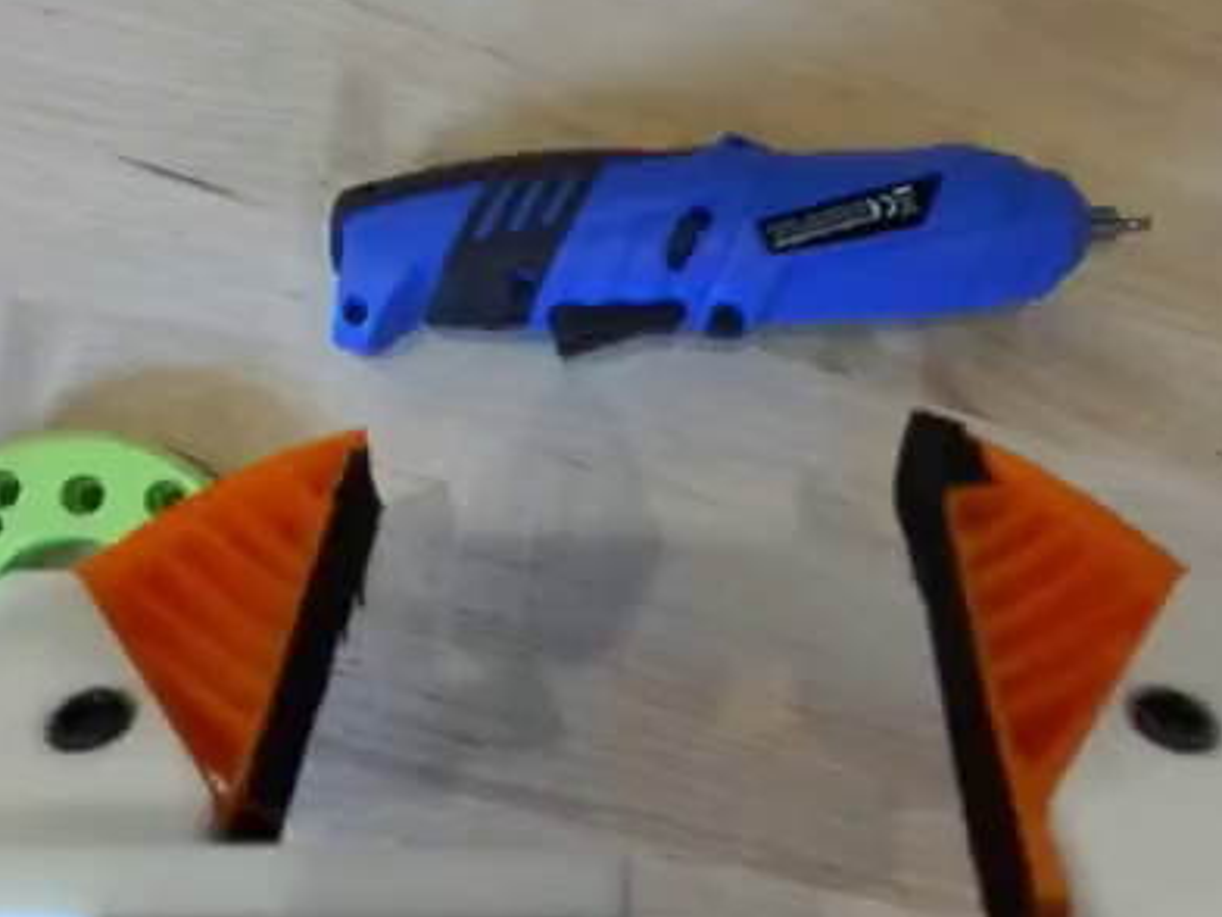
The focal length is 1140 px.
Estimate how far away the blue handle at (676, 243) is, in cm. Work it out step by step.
Actual size ~ 20.3 cm
Edges: (339, 271), (1094, 210)
Apparent size = sqrt((1094 - 339)**2 + (271 - 210)**2) = 757 px
Distance from the camera = focal length * actual size / apparent size = 1140 * 20.3 / 757 = 30.6 cm
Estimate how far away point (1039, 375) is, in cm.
34.5
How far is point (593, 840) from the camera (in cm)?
30.1
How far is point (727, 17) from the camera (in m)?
0.36
